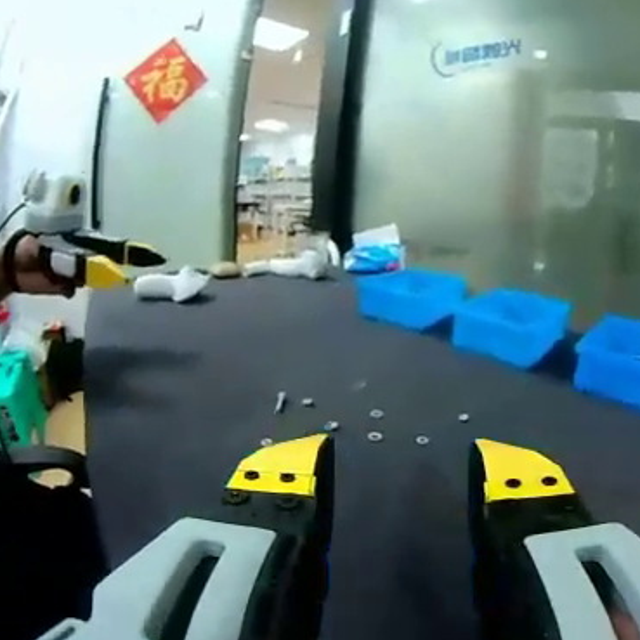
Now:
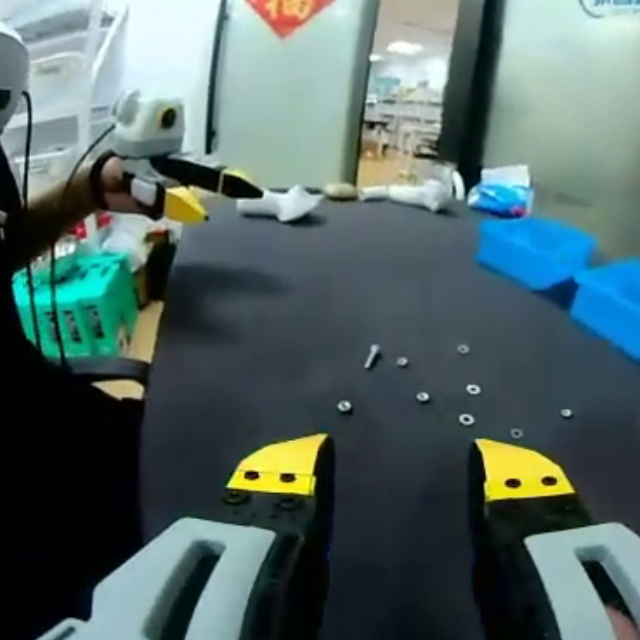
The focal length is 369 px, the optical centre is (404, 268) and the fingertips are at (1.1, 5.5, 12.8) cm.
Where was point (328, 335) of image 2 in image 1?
[240, 392]
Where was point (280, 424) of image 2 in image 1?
[213, 470]
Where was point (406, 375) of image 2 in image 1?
[313, 411]
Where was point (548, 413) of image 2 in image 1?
[448, 420]
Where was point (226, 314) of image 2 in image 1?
[143, 388]
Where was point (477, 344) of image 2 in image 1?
[373, 378]
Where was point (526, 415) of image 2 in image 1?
[428, 424]
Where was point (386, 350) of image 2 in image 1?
[292, 395]
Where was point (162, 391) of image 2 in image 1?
[101, 455]
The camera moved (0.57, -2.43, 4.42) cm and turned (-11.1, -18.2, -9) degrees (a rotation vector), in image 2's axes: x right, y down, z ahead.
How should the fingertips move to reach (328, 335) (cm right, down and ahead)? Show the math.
Same point in image 1: (240, 392)
Lens distortion: too large to triangulate
Depth by eye ≈ 30.4 cm
Right of the camera ≈ -6.5 cm
Down from the camera ≈ 5.7 cm
Offset = (right, down, depth) − fingertips = (-6.5, 5.7, 30.4) − (1.1, 5.5, 12.8) = (-7.6, 0.2, 17.6) cm
Is that point where the fingertips would close? no
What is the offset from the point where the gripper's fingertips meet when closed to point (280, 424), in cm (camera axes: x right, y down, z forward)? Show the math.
Same point in image 1: (213, 470)
Lens distortion: too large to triangulate
Depth by eye ≈ 20.9 cm
Right of the camera ≈ -7.9 cm
Down from the camera ≈ 9.9 cm
Offset = (right, down, depth) − fingertips = (-7.9, 9.9, 20.9) − (1.1, 5.5, 12.8) = (-9.0, 4.4, 8.1) cm
Is that point where the fingertips would close? no
